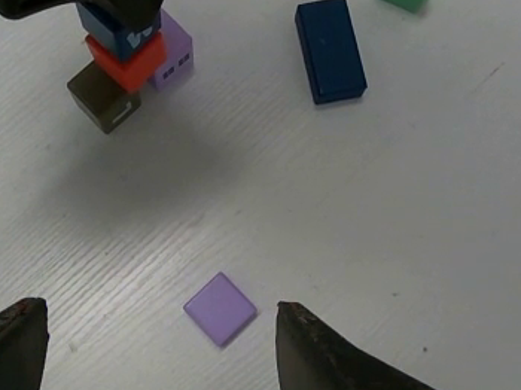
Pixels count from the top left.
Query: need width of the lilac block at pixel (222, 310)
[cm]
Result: 3.2 centimetres
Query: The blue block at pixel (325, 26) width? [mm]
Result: 31 millimetres
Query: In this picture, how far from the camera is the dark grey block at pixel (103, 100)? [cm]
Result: 32.9 centimetres
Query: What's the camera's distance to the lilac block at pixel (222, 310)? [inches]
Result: 12.9 inches
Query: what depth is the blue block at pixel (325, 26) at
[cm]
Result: 34.6 centimetres
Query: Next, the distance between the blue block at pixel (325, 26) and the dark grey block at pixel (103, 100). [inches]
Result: 5.5 inches
